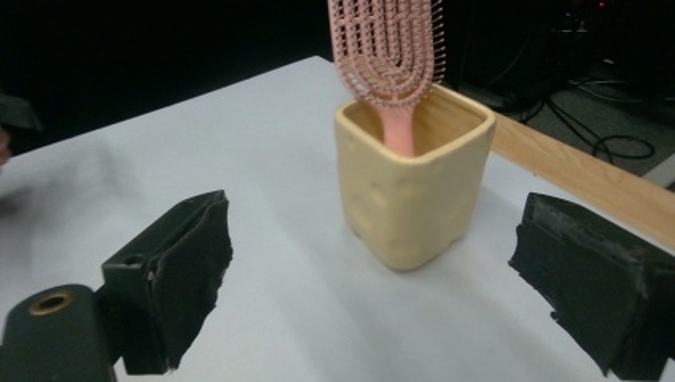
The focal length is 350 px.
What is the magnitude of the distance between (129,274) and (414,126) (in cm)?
25.0

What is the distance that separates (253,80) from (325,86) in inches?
4.67

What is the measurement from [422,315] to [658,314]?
0.189 metres

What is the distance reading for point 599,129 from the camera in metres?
1.447

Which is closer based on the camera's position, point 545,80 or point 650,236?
point 650,236

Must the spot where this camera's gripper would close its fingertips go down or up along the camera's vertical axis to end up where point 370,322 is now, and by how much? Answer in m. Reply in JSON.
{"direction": "down", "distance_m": 0.082}

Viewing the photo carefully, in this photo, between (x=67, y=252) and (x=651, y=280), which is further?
(x=67, y=252)

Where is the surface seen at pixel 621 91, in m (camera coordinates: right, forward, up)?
(1.360, 1.632, 0.477)

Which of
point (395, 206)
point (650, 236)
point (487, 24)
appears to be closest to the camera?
point (395, 206)

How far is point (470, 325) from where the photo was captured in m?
0.230

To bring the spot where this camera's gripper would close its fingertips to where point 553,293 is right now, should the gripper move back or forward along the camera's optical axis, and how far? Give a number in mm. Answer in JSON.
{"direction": "back", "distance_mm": 32}

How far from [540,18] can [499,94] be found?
35.1cm

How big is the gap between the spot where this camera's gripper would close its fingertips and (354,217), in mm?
157

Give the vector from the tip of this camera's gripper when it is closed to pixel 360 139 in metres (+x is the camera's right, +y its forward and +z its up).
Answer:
(0.006, 0.096, 0.040)

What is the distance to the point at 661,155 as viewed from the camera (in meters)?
1.302

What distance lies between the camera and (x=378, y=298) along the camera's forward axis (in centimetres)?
25.0

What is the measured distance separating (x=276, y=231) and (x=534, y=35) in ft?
4.997

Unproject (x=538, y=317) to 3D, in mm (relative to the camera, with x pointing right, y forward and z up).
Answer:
(136, 229, -84)

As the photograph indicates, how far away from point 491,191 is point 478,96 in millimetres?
1480

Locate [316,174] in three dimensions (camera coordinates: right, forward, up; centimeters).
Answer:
(-2.1, 35.7, 1.8)

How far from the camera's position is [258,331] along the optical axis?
239 mm

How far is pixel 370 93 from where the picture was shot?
23.7cm

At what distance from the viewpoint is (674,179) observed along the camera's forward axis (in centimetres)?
114.7

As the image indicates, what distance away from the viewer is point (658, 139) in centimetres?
136.7

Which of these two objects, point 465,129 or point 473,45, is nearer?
point 465,129

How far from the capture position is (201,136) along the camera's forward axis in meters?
0.427

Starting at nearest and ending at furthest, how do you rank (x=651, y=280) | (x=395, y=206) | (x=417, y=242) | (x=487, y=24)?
1. (x=651, y=280)
2. (x=395, y=206)
3. (x=417, y=242)
4. (x=487, y=24)
